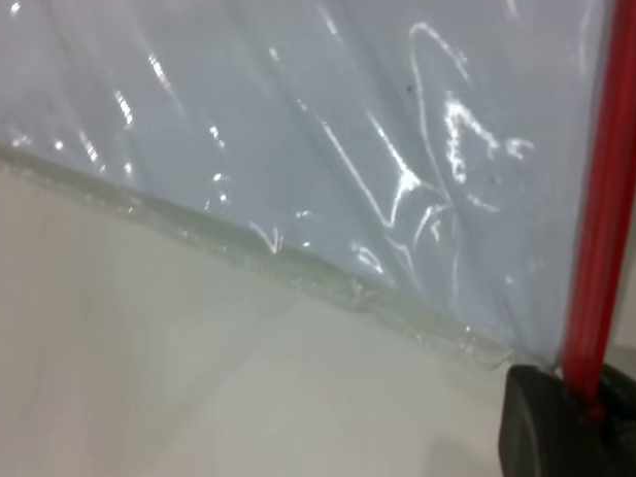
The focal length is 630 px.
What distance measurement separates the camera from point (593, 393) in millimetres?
120

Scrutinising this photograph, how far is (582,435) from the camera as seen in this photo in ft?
0.33

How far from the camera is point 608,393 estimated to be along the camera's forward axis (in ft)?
0.39

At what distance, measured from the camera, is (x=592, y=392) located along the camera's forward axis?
0.393ft

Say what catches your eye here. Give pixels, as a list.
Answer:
- red strip (604,213)
